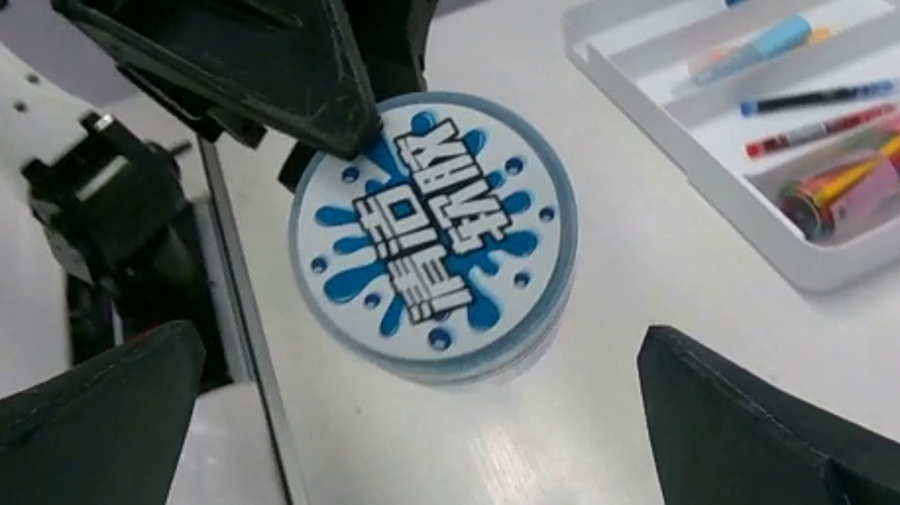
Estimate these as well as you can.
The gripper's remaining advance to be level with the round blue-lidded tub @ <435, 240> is 0.03 metres.
